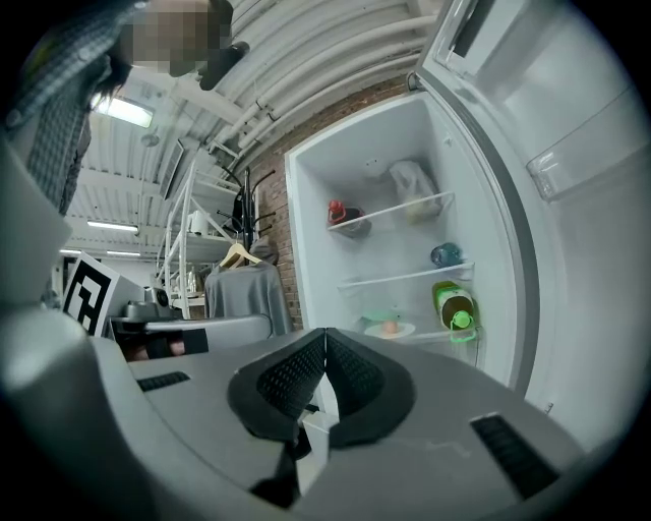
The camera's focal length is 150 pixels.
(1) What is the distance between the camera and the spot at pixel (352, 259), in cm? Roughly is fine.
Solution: That's 67 centimeters.
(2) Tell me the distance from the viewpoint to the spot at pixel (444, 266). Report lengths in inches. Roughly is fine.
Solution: 17 inches, roughly.
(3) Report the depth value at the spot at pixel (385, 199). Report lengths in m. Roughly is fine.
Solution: Looks like 0.67 meters.
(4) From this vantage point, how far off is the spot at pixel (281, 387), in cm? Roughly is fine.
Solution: Depth: 6 centimeters.
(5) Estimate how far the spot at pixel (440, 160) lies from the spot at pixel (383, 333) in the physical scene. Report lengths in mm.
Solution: roughly 531 millimeters
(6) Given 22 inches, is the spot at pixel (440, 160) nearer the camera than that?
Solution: Yes
